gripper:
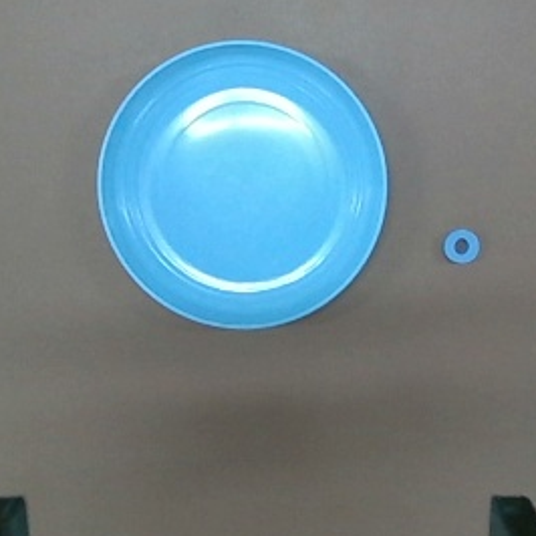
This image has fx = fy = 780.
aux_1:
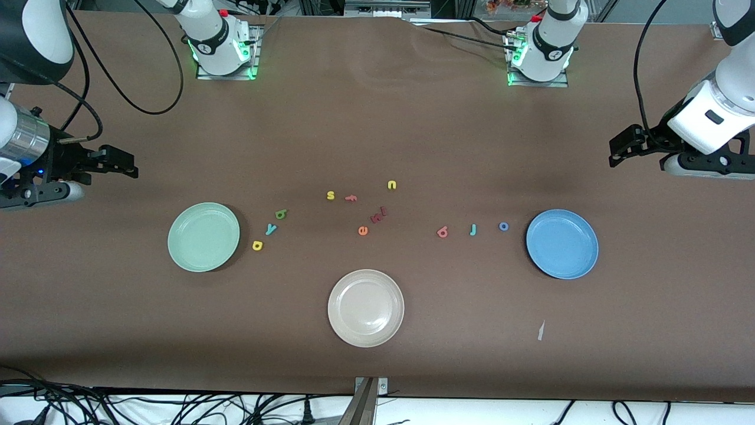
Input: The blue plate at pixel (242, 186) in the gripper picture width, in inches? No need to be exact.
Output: 8
